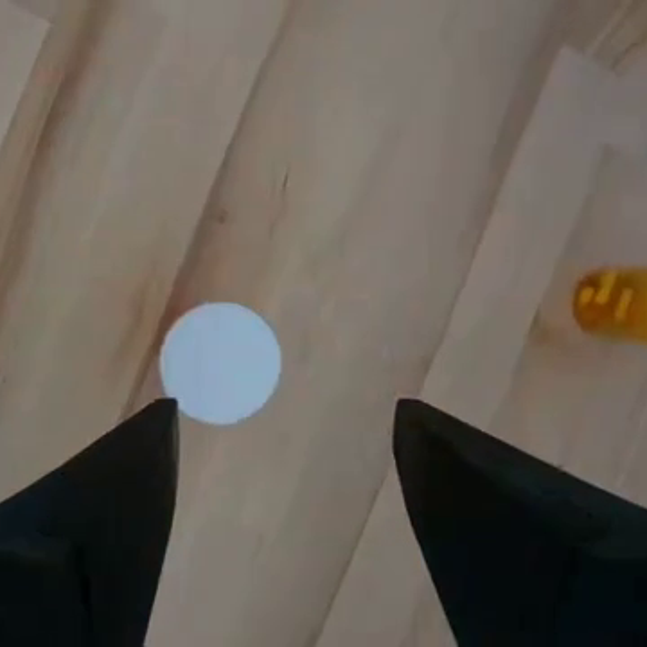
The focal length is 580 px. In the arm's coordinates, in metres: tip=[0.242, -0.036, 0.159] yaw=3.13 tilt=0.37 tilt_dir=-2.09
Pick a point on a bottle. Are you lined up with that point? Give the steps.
Bottle: pixel (221, 362)
Spot straight below the gripper: (217, 374)
Error right in the image ≈ 0.002 m
Error up in the image ≈ 0.005 m
Image right, in the arm's axes = (cos(yaw), sin(yaw)) = (cos(3.13), sin(3.13)) = (-1.000, 0.012)
Image up, in the arm's axes = (-sin(yaw), cos(yaw)) = (-0.012, -1.000)
Move = error right · image right + error up · image up = 0.002 · (-1.000, 0.012) + 0.005 · (-0.012, -1.000) = (-0.002, -0.005) m
Target = tip + move = (0.242, -0.036) + (-0.002, -0.005) = (0.240, -0.041) m
Distance to move = √((-0.002)² + (-0.005)²) = 0.005 m
Lined up (within 0.02 m)? 0.005 < 0.02, so yes
